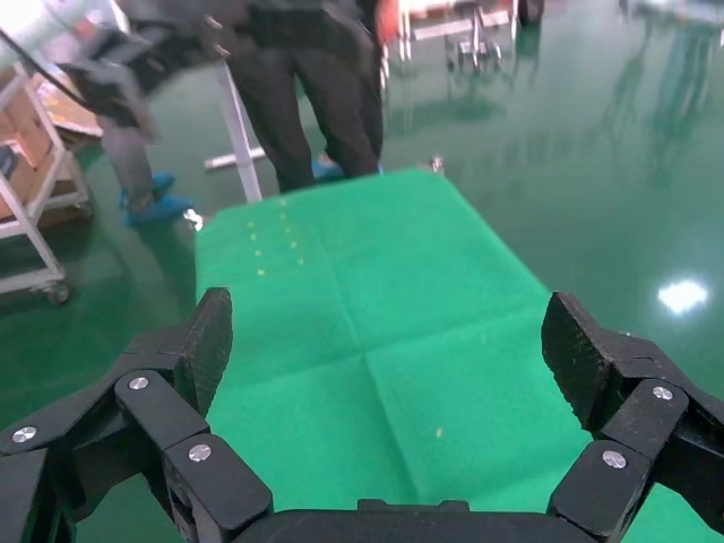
- the spot at pixel (291, 285) range from camera: 35 inches
- range to the spot at pixel (510, 27): 128 inches
- point-to-point distance the spot at pixel (291, 285)–the spot at pixel (442, 377): 13 inches
- depth margin the spot at pixel (536, 157) over the spot at pixel (65, 347): 25 inches
- the spot at pixel (511, 371) observed depth: 27 inches
- range to the spot at pixel (455, 215): 38 inches
